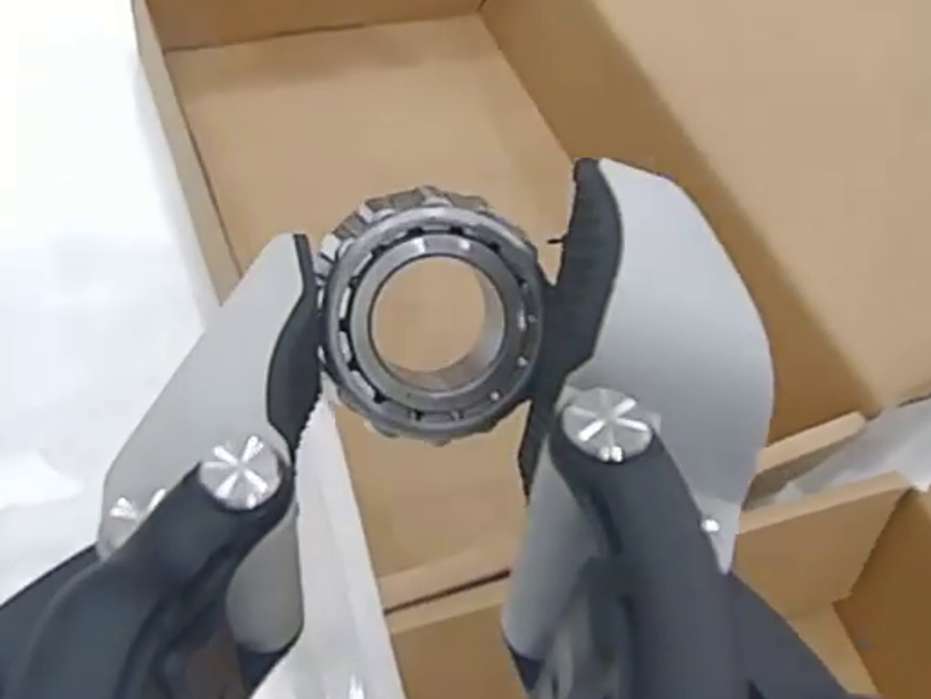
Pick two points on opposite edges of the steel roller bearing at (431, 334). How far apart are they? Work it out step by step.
Physical size ~ 3.6 cm
Edge pixels: (431, 189), (431, 440)
Size in pixels = 440 - 189 = 251 px
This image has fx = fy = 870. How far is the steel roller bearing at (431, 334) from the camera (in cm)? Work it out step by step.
Depth = focal length * physical size / size in pixels = 870 * 3.6 / 251 = 12.5 cm
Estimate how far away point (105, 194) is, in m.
0.403
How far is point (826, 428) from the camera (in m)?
0.313
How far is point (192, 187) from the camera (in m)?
0.360
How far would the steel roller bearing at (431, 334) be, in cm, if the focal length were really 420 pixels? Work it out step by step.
Depth = focal length * physical size / size in pixels = 420 * 3.6 / 251 = 6.0 cm
